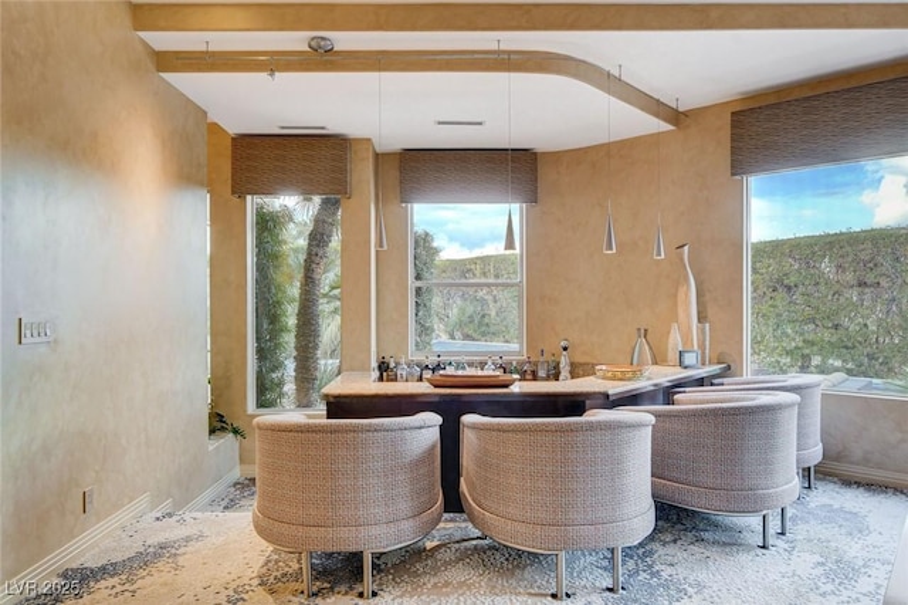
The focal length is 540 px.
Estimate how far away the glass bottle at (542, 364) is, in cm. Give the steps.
Opposite edges: (542, 348), (542, 380)
Real size: about 30.4 cm
Apparent size = 380 - 348 = 32 px
Distance = focal length * real size / apparent size = 540 * 30.4 / 32 = 513.0 cm
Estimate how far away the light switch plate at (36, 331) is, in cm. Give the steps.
Opposite edges: (18, 331), (54, 331)
Real size: about 15.6 cm
Apparent size = 54 - 18 = 36 px
Distance = focal length * real size / apparent size = 540 * 15.6 / 36 = 234.0 cm
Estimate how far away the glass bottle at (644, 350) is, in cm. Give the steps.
Opposite edges: (647, 328), (640, 366)
Real size: about 33.5 cm
Apparent size = sqrt((647 - 640)^2 + (366 - 328)^2) = 39 px
Distance = focal length * real size / apparent size = 540 * 33.5 / 39 = 463.8 cm
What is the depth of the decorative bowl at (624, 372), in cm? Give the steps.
Opposite edges: (595, 372), (647, 373)
Real size: about 30.8 cm
Apparent size = sqrt((647 - 595)^2 + (373 - 372)^2) = 52 px
Distance = focal length * real size / apparent size = 540 * 30.8 / 52 = 319.8 cm
